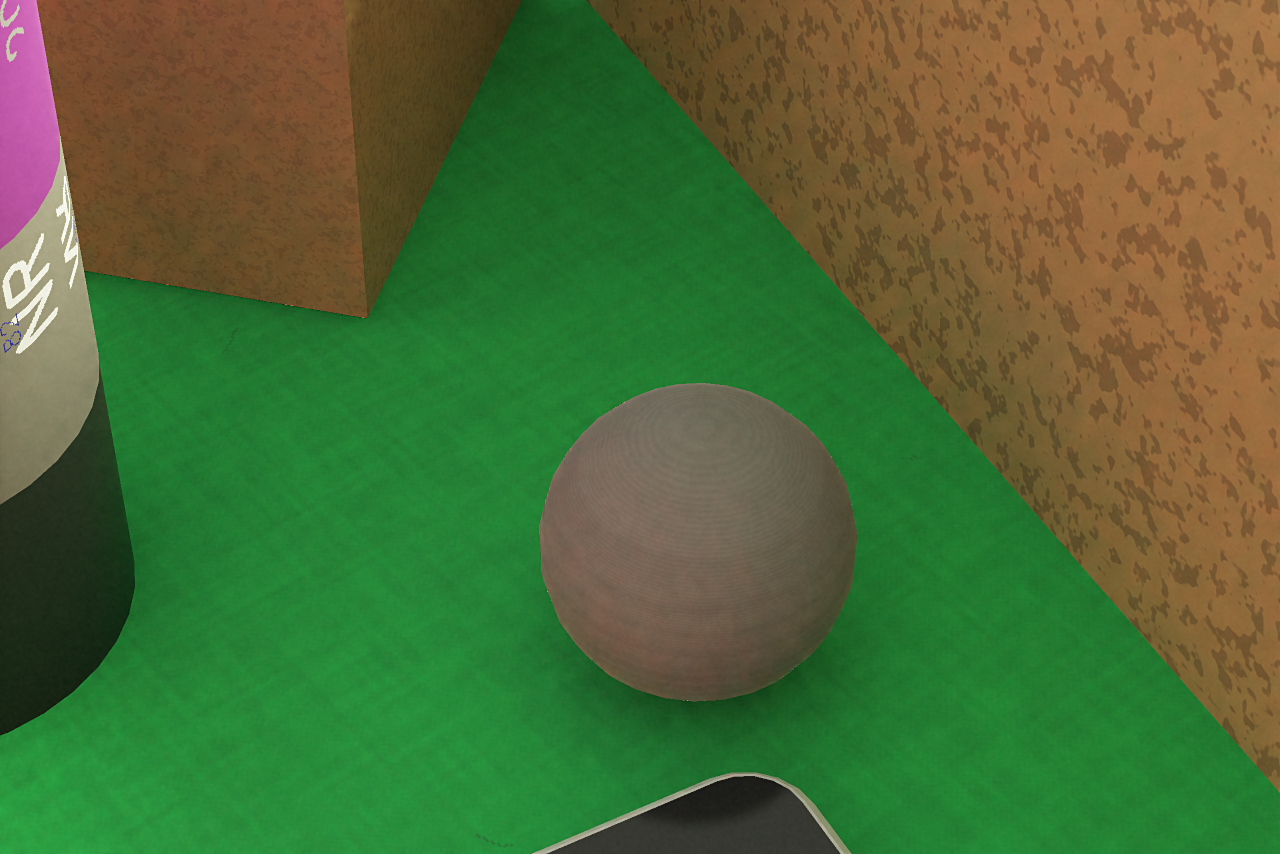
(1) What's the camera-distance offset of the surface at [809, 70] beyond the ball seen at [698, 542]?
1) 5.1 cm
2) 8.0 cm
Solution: 2
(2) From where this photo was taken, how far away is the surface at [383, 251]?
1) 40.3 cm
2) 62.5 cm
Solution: 1
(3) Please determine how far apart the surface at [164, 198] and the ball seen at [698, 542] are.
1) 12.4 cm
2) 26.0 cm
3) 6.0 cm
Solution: 1
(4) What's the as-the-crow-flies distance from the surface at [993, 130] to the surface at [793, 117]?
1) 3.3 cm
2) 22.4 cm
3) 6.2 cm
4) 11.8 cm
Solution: 3
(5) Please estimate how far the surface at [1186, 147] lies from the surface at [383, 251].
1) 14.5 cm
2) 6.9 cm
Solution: 1
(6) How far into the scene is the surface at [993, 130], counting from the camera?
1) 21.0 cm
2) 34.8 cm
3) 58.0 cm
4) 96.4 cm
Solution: 2
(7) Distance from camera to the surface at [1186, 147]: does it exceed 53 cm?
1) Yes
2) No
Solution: 2
